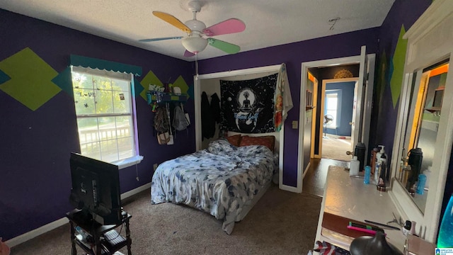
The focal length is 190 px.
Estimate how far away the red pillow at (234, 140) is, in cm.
375.6
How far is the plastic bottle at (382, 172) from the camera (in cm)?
134.8
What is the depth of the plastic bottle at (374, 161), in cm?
160.4
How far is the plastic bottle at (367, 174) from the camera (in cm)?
145.1
